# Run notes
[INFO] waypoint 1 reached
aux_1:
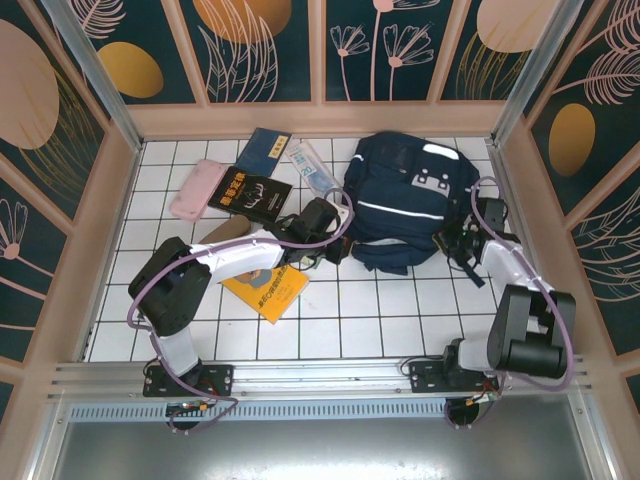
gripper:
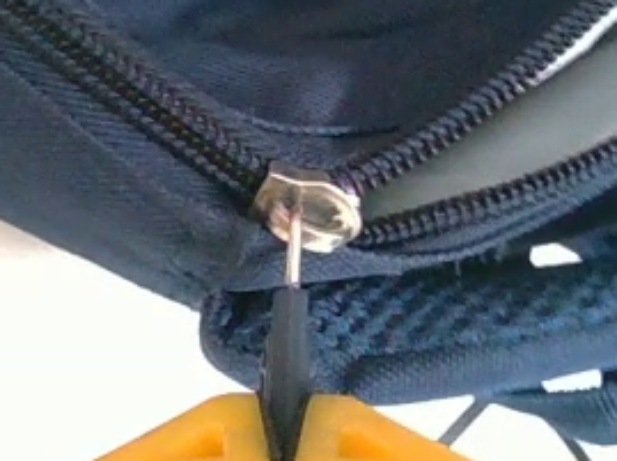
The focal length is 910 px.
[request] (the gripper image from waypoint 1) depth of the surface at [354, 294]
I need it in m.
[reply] 0.116
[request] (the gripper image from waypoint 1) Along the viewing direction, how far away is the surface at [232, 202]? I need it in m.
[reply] 0.103
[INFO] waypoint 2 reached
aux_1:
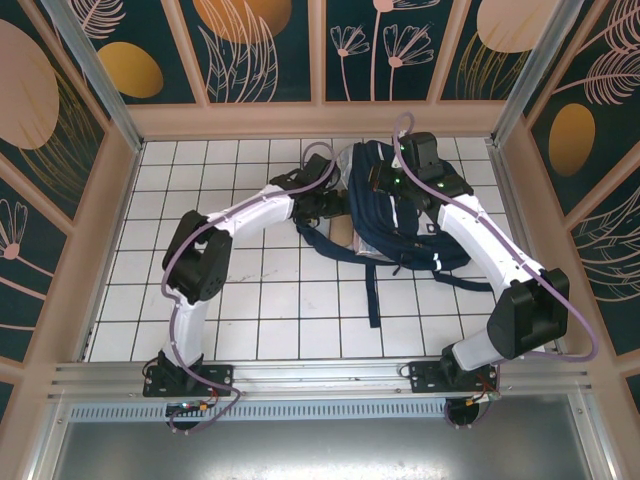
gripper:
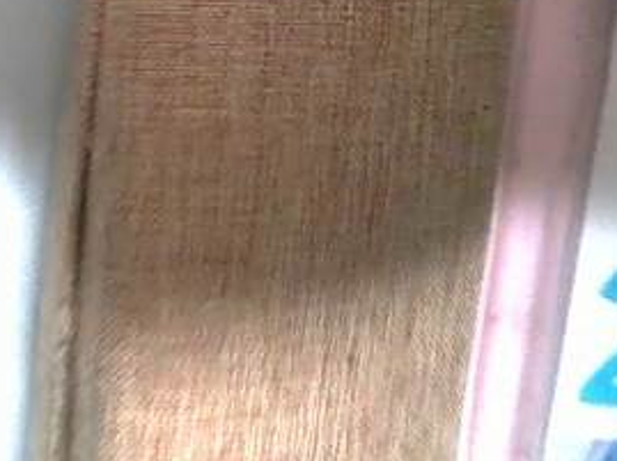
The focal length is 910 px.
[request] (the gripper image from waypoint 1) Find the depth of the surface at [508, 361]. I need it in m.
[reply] 0.122
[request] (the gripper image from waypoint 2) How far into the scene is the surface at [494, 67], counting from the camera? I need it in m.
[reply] 0.135
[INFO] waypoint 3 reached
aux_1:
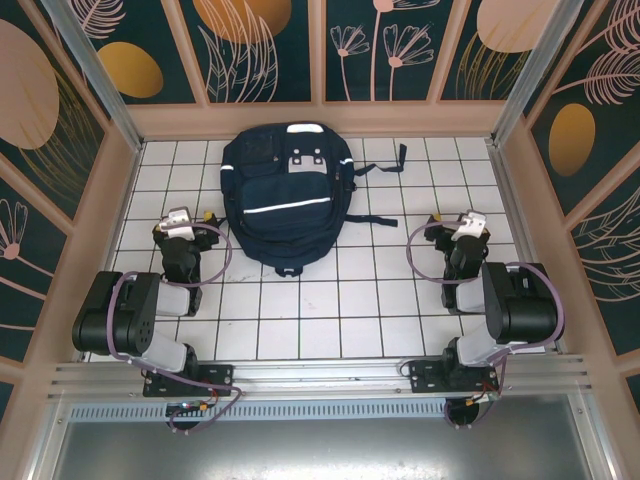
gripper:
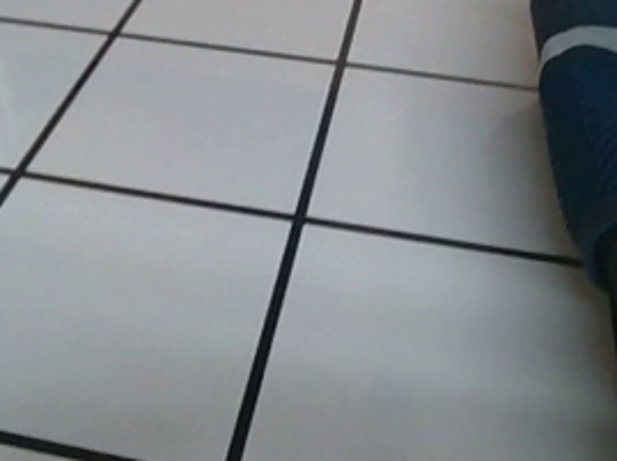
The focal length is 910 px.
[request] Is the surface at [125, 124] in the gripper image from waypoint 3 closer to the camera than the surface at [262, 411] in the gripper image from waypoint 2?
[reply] no
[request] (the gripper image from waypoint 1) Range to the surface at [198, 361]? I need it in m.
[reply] 0.180
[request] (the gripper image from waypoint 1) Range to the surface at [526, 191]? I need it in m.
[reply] 0.108
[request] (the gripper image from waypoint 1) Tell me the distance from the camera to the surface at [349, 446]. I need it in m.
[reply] 0.084
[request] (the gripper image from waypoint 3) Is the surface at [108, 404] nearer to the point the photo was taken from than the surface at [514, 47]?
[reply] yes
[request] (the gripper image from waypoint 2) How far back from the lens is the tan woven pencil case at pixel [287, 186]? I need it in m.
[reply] 0.122
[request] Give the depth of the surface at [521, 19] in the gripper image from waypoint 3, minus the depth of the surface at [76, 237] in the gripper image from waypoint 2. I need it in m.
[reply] 0.295
